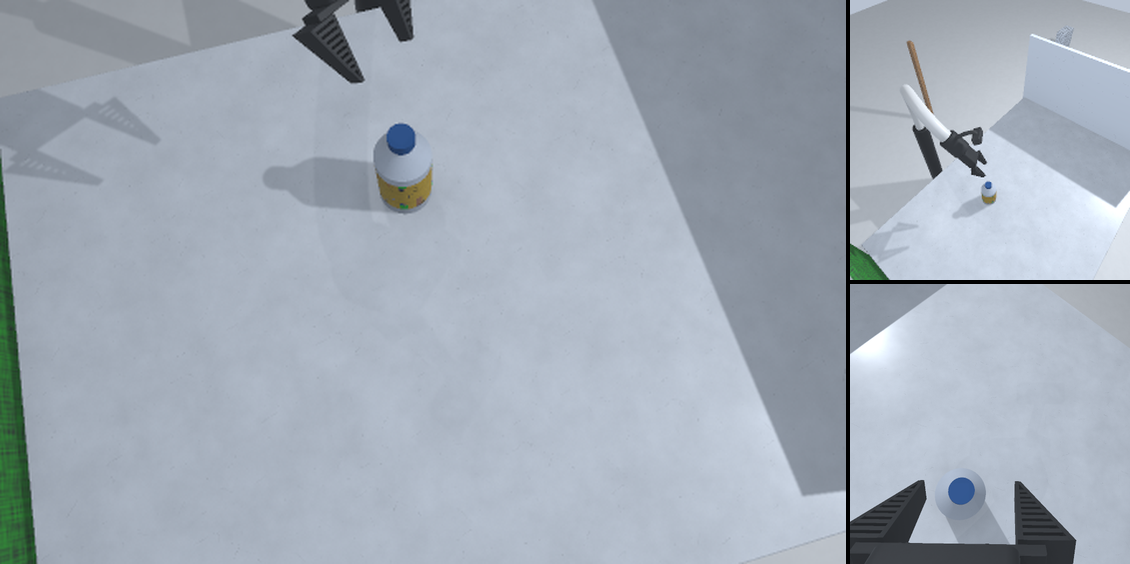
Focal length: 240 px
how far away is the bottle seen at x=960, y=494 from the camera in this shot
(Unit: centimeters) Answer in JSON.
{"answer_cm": 28.0}

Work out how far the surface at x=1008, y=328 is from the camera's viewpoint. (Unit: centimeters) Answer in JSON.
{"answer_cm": 53.6}

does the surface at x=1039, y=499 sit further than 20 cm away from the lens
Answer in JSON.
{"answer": true}

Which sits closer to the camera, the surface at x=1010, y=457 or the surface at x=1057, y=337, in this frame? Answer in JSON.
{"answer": "surface at x=1010, y=457"}

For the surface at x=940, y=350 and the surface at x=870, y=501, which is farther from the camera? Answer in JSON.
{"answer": "surface at x=940, y=350"}

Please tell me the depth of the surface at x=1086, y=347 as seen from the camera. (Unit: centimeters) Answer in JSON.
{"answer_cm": 54.9}

